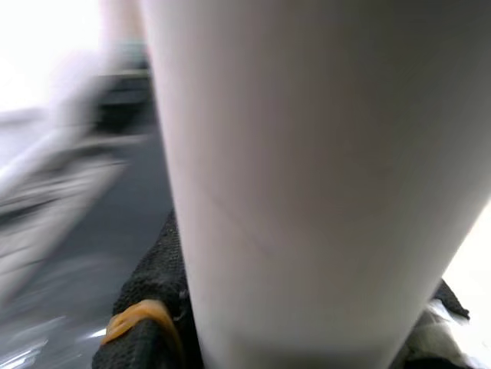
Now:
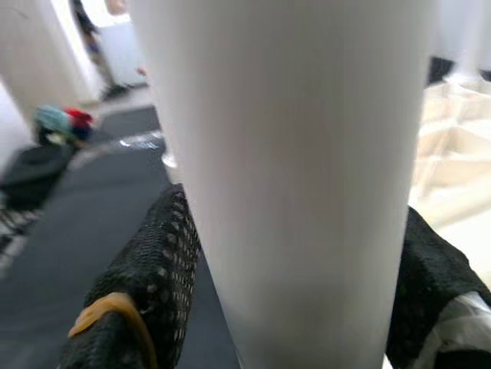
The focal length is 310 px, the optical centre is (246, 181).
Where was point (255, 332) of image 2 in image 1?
out of view
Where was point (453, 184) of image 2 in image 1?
out of view
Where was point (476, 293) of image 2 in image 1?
on the gripper
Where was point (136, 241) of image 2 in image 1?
on the gripper
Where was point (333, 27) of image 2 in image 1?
out of view
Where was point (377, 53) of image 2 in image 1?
out of view
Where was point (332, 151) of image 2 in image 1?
out of view
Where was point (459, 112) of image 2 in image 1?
out of view
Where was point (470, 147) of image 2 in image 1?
out of view
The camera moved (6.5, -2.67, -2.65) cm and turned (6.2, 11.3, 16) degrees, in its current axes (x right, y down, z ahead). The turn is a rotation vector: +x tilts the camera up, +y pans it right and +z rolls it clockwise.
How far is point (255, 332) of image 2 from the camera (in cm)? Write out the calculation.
In image 1: out of view, so can't triangulate
Depth ≈ 6.1 cm
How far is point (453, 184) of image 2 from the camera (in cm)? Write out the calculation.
In image 1: out of view, so can't triangulate
Depth ≈ 28.8 cm
